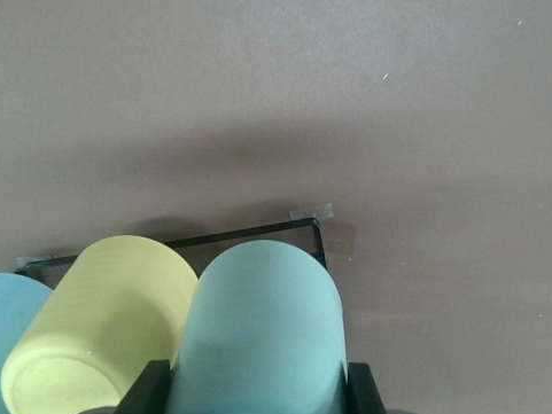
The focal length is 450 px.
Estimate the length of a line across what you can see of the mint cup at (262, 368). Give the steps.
Real size ≈ 5.6 cm
Opposite edges: (176, 368), (346, 368)
Apparent size = 346 - 176 = 170 px
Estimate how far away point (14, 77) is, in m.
0.293
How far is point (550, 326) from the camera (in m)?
0.347
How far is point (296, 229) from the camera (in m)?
0.322
